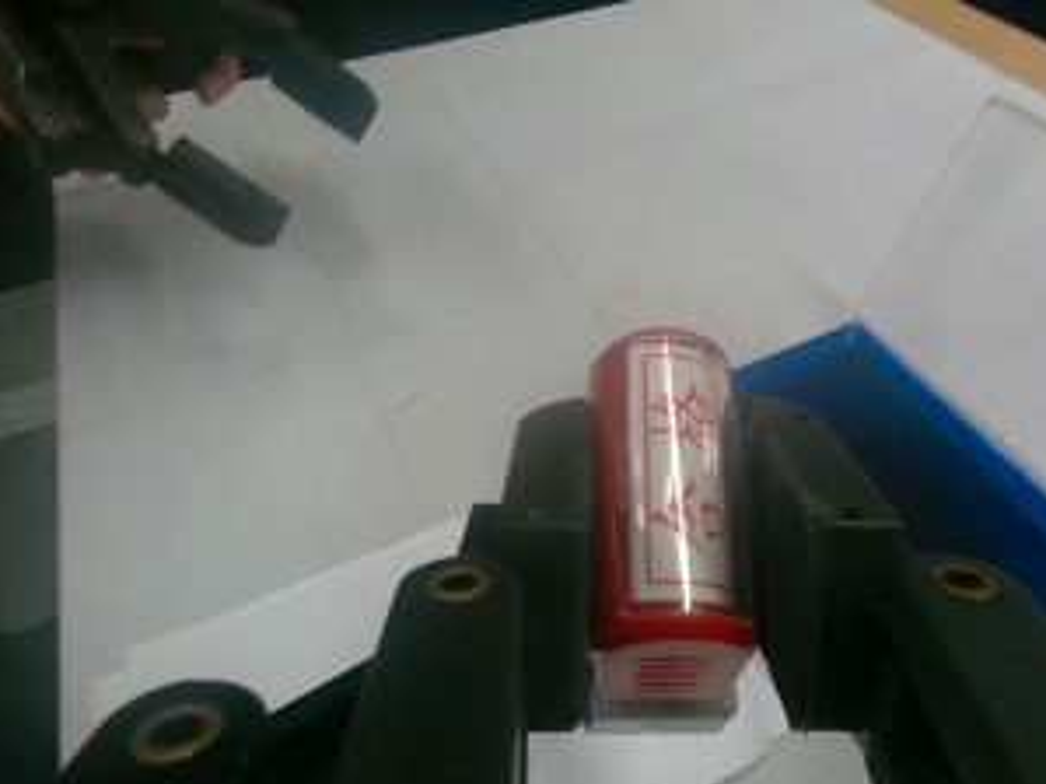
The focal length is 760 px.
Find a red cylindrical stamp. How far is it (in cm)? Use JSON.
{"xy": [673, 635], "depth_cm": 8.1}
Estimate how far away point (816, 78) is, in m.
0.43
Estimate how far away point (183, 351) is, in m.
0.30
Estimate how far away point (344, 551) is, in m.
0.24
